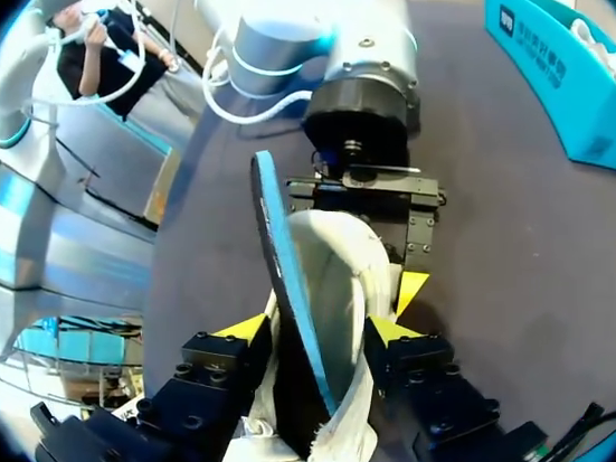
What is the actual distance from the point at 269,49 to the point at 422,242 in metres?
0.246

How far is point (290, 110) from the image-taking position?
1.077 feet

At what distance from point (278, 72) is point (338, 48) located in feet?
0.306

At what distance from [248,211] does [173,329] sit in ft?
0.693

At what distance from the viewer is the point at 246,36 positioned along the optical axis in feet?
0.611

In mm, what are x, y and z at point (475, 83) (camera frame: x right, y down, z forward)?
(236, -212, 221)

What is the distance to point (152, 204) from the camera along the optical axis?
1848 millimetres

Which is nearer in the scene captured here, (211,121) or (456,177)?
(456,177)

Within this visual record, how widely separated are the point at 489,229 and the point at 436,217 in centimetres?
5.6

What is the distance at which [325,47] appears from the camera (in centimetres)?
21.0

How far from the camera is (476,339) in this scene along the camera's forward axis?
151 millimetres

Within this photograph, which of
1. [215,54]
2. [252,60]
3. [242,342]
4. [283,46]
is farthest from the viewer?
[215,54]

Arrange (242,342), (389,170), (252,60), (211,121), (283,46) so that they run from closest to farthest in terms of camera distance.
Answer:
(242,342) < (389,170) < (283,46) < (252,60) < (211,121)

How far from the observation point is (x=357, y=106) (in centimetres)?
11.4

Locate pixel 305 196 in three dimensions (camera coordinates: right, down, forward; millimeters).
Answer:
(-2, -30, 200)

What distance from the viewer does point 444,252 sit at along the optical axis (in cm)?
18.8

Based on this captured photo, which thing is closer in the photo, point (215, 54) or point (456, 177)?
point (456, 177)

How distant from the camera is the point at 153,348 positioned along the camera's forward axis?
0.296 m

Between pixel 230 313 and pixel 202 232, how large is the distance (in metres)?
0.129

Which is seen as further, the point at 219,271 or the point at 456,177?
the point at 219,271

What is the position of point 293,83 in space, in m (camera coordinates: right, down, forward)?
(-0.028, -0.260, 0.357)

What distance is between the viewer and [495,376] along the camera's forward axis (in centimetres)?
12.9

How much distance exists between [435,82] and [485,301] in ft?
0.947
